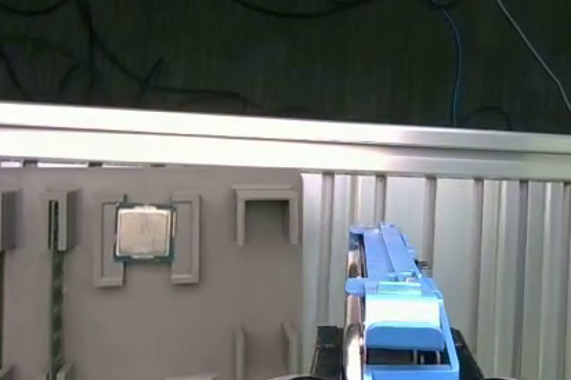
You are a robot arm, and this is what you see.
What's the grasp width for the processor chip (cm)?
3.5 centimetres
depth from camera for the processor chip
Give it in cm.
34.8 centimetres
